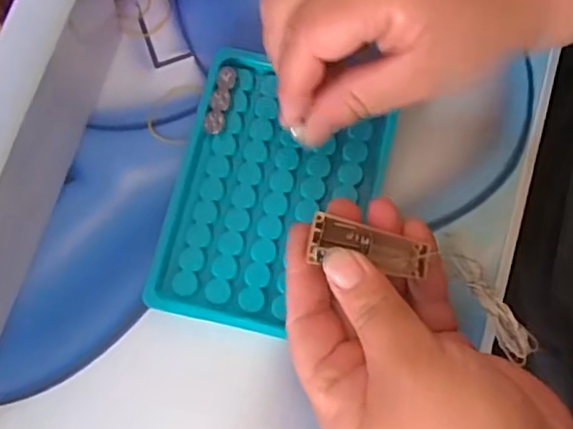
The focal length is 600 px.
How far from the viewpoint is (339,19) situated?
0.217 meters

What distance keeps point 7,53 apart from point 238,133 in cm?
12.3

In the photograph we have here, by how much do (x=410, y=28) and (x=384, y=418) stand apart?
13.9cm

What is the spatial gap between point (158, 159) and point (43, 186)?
5.5cm

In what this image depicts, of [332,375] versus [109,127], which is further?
[109,127]

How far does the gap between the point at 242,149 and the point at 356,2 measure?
101mm

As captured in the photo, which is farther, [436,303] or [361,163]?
[361,163]

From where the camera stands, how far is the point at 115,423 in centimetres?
27.1

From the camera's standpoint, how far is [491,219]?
290mm

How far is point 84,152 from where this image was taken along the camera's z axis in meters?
0.298

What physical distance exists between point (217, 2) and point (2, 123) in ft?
0.544

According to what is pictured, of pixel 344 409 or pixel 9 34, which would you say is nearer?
pixel 9 34

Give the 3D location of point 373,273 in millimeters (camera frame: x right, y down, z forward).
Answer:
(34, 23, 233)

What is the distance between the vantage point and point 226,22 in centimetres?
32.3

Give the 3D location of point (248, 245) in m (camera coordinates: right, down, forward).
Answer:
(-0.018, 0.014, 0.281)

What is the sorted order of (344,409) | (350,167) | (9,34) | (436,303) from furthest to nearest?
(350,167) > (436,303) > (344,409) > (9,34)

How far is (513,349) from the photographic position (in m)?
0.244

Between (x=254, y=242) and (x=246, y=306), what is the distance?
3.0 centimetres

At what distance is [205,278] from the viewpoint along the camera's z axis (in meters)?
0.277

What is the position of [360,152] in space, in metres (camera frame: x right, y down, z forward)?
(0.036, -0.030, 0.291)

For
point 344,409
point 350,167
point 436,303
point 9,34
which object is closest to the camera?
point 9,34

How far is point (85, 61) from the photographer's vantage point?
306 millimetres

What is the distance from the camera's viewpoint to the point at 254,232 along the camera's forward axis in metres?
0.283
